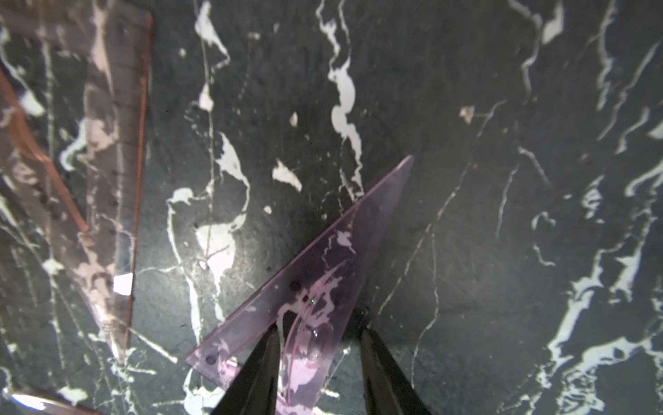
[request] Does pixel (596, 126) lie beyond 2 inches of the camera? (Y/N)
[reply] Y
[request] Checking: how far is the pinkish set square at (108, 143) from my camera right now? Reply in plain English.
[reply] 3 inches.
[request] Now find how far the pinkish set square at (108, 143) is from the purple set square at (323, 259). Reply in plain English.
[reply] The distance is about 3 inches.
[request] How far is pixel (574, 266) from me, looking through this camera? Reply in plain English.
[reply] Somewhere near 4 inches.
